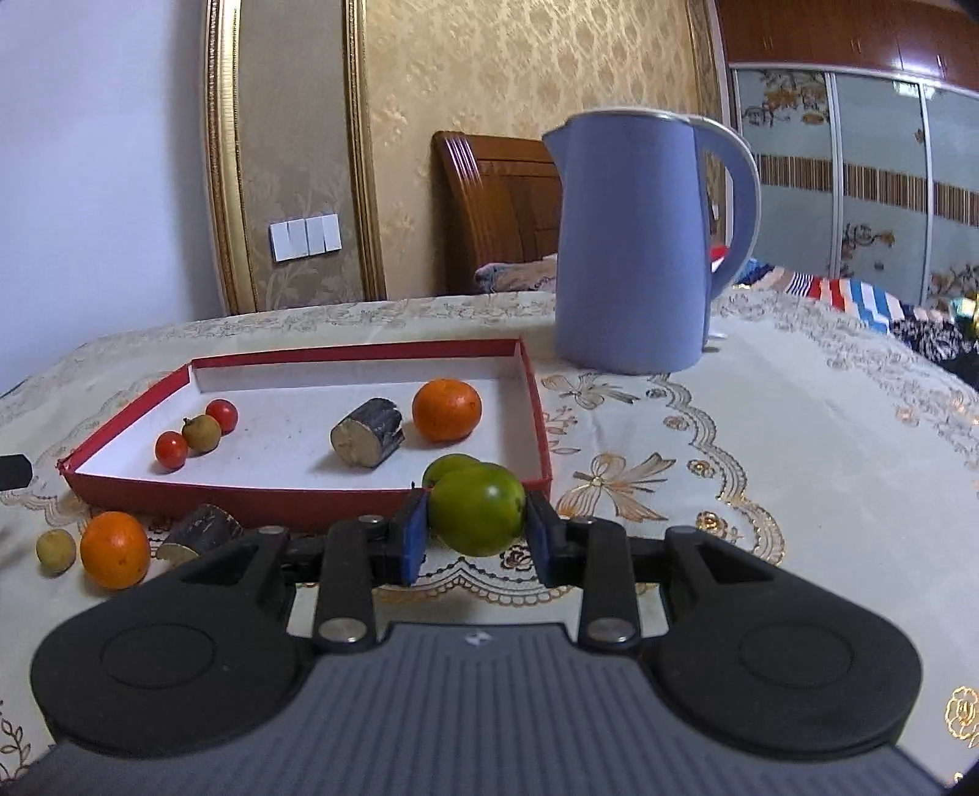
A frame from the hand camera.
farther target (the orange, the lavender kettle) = The lavender kettle.
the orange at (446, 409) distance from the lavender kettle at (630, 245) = 21.1 cm.
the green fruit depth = 12.9 cm.
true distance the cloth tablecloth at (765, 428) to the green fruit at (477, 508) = 25.6 cm.
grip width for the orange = 4.5 cm.
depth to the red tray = 20.7 cm.
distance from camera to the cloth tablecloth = 28.0 cm.
